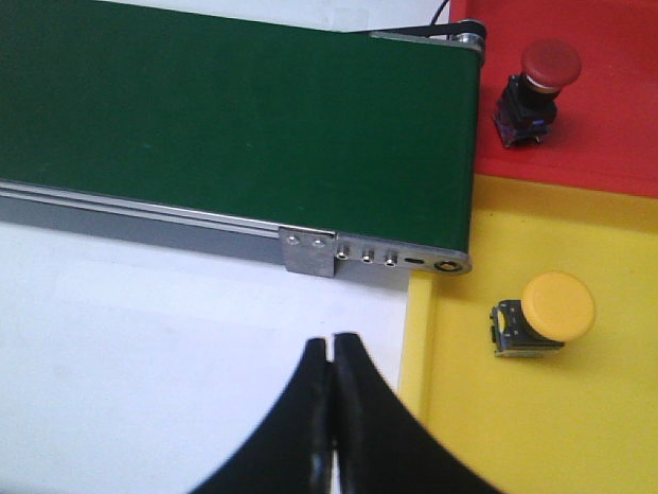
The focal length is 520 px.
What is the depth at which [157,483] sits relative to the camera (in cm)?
31.5

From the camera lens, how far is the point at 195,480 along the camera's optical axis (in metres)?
0.32

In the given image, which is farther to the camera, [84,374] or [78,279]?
[78,279]

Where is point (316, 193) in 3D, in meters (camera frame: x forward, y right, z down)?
(0.312, -0.008, -0.032)

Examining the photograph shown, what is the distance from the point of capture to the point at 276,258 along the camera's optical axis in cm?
37.0

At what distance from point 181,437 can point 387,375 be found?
0.13 m

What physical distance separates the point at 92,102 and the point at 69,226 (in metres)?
0.10

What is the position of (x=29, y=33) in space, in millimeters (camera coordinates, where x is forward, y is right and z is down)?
(356, -205, -146)

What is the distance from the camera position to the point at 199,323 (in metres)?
0.35

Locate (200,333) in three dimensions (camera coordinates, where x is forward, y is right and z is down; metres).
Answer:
(0.350, -0.085, 0.057)

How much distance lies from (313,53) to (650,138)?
0.27m

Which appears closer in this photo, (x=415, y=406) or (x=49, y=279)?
(x=415, y=406)

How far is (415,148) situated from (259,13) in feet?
0.74

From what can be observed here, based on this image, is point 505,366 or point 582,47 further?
point 582,47

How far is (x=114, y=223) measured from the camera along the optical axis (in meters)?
0.38

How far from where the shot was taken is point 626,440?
1.063 feet

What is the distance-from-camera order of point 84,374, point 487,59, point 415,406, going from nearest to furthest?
point 415,406 < point 84,374 < point 487,59

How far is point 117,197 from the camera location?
309 millimetres

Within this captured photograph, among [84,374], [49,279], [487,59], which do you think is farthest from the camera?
[487,59]

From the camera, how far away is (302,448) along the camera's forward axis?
73 millimetres

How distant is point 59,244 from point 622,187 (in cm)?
39.2

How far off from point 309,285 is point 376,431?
288mm

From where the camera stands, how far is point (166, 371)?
0.34m
